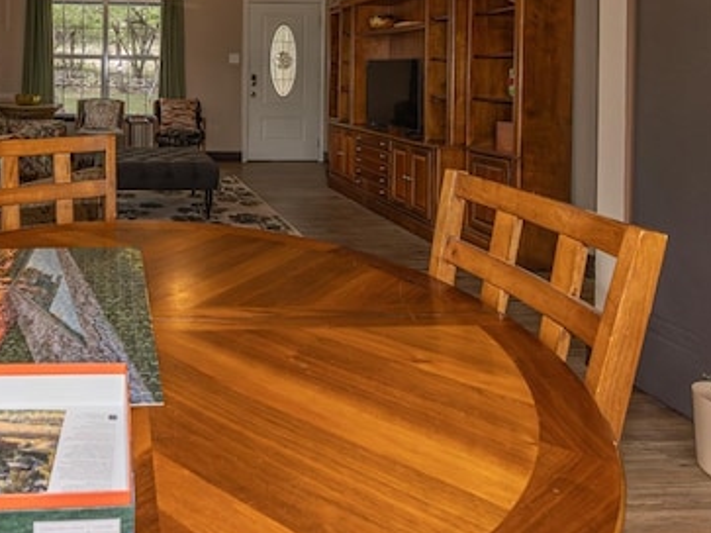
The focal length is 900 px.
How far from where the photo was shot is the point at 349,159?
869 cm

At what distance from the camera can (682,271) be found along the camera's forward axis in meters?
3.16

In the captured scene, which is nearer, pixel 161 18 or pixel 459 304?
pixel 459 304

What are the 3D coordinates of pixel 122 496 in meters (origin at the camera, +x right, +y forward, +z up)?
(-0.17, 0.66, -0.17)

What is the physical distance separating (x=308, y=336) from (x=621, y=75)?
2606mm

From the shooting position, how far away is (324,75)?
1191 cm

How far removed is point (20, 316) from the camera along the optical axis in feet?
4.30

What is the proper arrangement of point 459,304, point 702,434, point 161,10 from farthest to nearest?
point 161,10
point 702,434
point 459,304

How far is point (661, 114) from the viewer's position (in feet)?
10.6

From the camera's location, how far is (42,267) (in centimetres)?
164

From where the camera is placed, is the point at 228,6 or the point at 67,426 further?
the point at 228,6

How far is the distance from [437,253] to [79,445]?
3.65 feet

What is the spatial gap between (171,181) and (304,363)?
6.14m

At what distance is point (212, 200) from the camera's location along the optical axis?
26.1 feet

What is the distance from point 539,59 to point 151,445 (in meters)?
4.97

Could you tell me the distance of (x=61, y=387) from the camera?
2.87ft

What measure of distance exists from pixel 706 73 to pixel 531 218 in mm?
1846

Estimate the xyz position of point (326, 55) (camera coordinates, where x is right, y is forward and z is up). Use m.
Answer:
(-0.39, 11.68, 2.75)

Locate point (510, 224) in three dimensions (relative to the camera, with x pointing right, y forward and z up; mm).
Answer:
(265, 1573, 73)

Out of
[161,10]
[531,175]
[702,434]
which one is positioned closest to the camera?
[702,434]

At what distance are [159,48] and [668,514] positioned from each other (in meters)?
10.1

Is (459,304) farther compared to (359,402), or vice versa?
(459,304)

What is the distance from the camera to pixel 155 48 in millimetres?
11420
